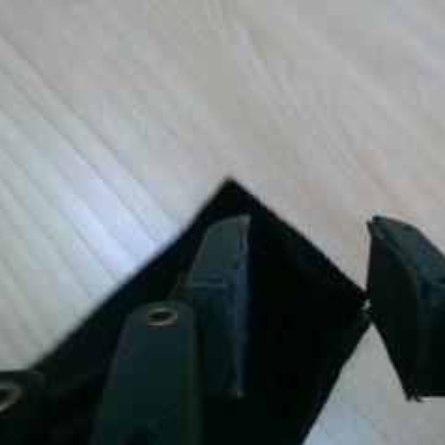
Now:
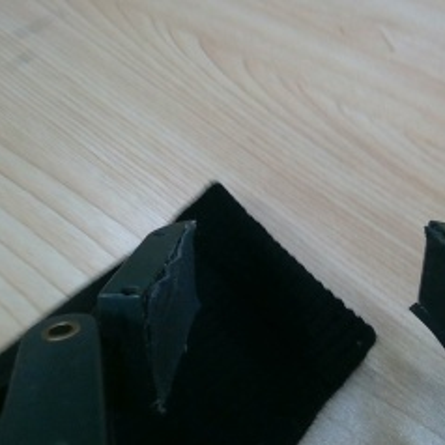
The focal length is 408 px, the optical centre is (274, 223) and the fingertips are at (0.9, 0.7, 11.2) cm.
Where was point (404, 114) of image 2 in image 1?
[416, 161]
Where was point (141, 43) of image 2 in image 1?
[195, 18]
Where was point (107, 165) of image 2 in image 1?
[146, 134]
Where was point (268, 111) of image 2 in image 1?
[301, 123]
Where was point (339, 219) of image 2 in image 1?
[343, 241]
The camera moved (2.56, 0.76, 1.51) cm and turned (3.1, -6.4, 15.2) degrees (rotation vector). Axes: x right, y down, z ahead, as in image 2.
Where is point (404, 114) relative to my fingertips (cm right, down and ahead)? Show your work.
Match in image 1: (416, 161)
Lens distortion: small
With the camera's turn undone = (416, 161) rotated by (-3.1, 6.4, -15.2) degrees = (448, 139)
Parallax in x = 448 − 404 = 44 px
Pixels from centre = 448 − 274 = 174 px
Depth = (focal length × move right − pixels from centre × move ahead) / parallax = (408 × 2.56 − 174 × 1.51) / 44 = (1044.48 − 262.74) / 44 = 781.74 / 44 = 17.8 cm
Right of the camera = (x − centre x) × depth / focal length = (404 − 274) × 17.8 / 408 = 5.7 cm
Down from the camera = (y − centre y) × depth / focal length = (114 − 223) × 17.8 / 408 = -4.8 cm
Offset = (right, down, depth) − fingertips = (5.7, -4.8, 17.8) − (0.9, 0.7, 11.2) = (4.8, -5.5, 6.6) cm
Would closing now pinch that exact spot? no
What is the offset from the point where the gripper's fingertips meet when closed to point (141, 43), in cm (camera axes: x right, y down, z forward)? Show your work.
Match in image 1: (195, 18)
Lens distortion: small
With the camera's turn undone = (195, 18) rotated by (-3.1, 6.4, -15.2) degrees = (197, 69)
Parallax in x = 197 − 141 = 56 px
Pixels from centre = 197 − 274 = -77 px
Depth = (focal length × move right − pixels from centre × move ahead) / parallax = (408 × 2.56 − (-77) × 1.51) / 56 = (1044.48 − (-116.27)) / 56 = 1160.75 / 56 = 20.7 cm
Right of the camera = (x − centre x) × depth / focal length = (141 − 274) × 20.7 / 408 = -6.7 cm
Down from the camera = (y − centre y) × depth / focal length = (43 − 223) × 20.7 / 408 = -9.1 cm
Offset = (right, down, depth) − fingertips = (-6.7, -9.1, 20.7) − (0.9, 0.7, 11.2) = (-7.6, -9.8, 9.5) cm
Would closing now pinch that exact spot? no
